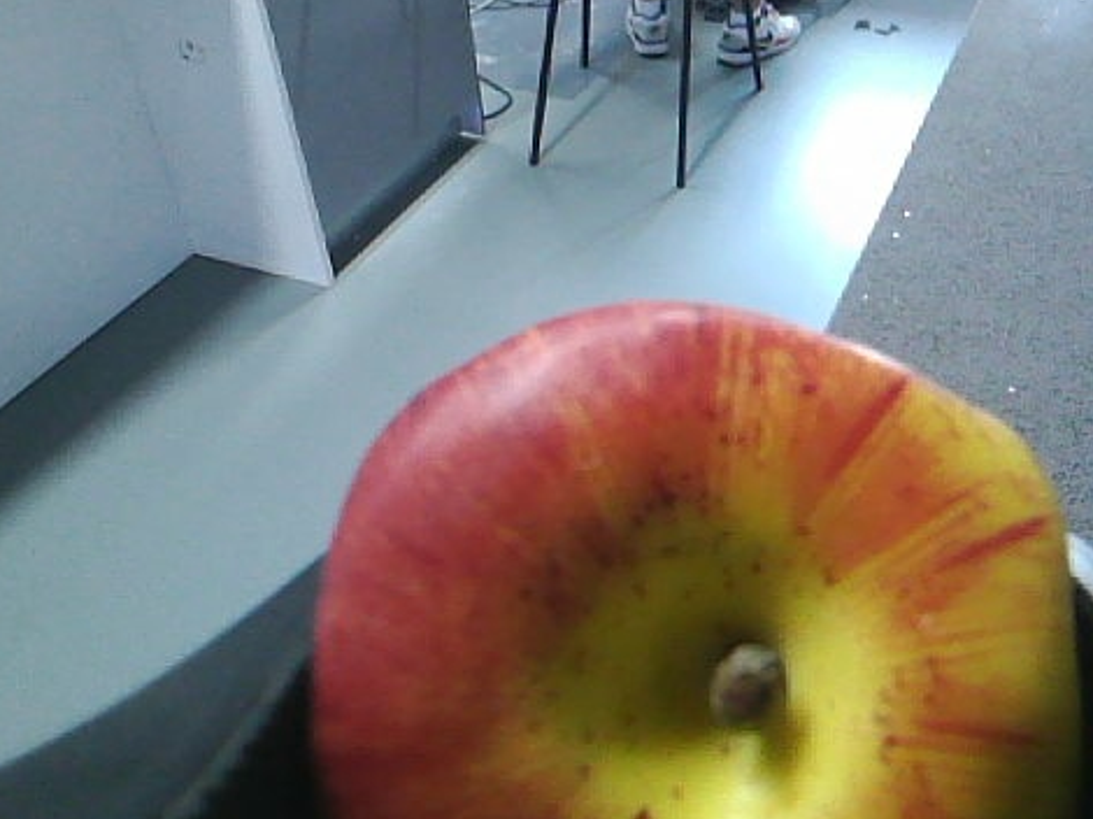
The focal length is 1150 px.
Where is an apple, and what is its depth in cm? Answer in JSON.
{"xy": [698, 610], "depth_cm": 9.0}
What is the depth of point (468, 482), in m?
0.088
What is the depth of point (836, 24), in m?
3.260
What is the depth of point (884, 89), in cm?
294.5
